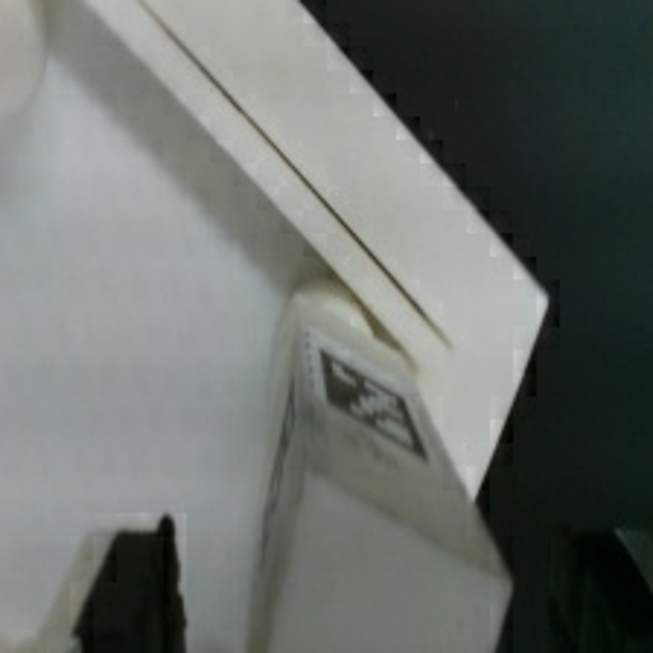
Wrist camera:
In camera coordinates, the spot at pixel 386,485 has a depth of 72 mm.
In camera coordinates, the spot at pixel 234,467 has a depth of 158 mm.
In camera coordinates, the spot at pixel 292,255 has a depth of 150 mm.
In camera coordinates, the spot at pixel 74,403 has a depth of 150 mm.
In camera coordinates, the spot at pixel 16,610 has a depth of 156 mm.
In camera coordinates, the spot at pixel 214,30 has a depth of 117 mm.
